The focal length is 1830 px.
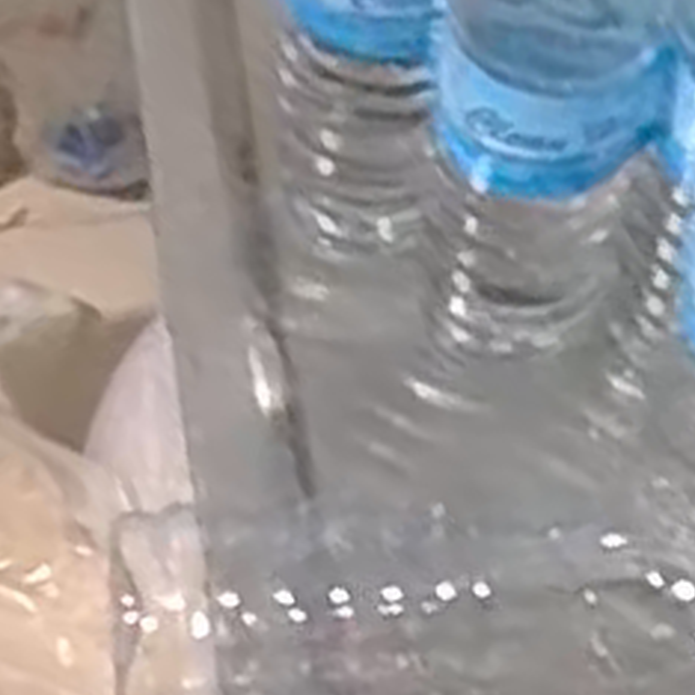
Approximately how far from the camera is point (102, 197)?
66.26 inches

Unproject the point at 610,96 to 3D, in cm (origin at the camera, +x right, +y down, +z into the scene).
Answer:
(7.1, -6.7, 50.0)

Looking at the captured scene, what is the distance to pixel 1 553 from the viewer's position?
42.96 inches

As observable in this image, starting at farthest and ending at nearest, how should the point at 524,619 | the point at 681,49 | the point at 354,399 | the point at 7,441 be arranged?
the point at 7,441 → the point at 354,399 → the point at 524,619 → the point at 681,49

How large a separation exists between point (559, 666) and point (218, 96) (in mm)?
240

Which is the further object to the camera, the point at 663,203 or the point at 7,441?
the point at 7,441

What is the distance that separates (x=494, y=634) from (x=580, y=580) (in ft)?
0.109

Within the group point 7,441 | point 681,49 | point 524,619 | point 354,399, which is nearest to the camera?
point 681,49

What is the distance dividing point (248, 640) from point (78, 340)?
1.112m

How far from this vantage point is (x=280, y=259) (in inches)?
24.78

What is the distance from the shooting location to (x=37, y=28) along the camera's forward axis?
160.1 cm

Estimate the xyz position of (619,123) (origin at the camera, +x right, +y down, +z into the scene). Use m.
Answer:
(0.074, -0.061, 0.507)

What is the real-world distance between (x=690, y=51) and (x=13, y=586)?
2.334 feet

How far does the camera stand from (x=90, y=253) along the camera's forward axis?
67.43 inches

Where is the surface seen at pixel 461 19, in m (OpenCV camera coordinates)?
(0.032, -0.091, 0.520)

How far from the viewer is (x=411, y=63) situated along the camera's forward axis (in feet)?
1.792

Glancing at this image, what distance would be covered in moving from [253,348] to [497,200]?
0.107 m

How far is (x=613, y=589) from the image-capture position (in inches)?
21.93

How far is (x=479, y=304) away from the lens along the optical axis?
1.935ft

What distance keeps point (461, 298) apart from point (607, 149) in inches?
3.67

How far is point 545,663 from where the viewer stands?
0.548 metres

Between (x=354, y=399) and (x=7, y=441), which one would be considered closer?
(x=354, y=399)

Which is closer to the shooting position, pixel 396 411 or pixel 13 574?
pixel 396 411
